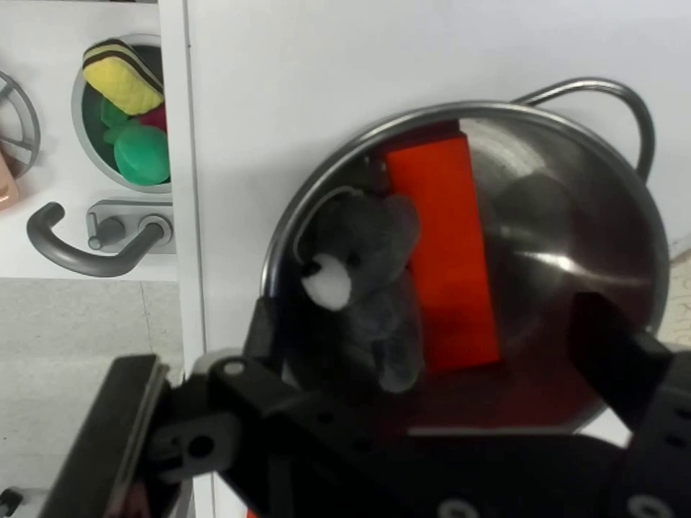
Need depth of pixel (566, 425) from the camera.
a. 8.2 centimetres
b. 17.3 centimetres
b

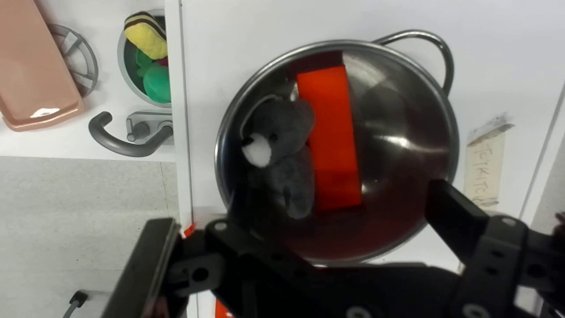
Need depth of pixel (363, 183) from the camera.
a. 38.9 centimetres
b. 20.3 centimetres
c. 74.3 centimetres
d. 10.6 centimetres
b

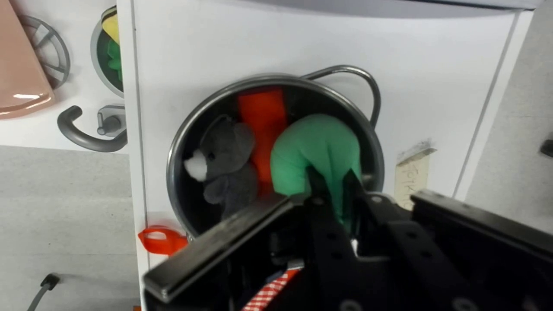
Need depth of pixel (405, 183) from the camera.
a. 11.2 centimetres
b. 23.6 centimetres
b

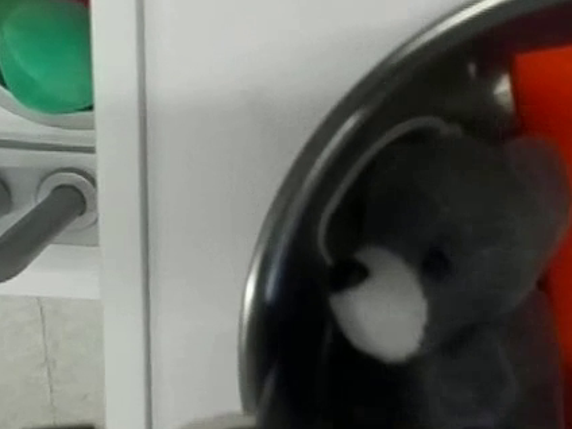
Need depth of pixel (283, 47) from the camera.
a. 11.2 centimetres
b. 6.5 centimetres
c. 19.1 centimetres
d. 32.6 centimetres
c

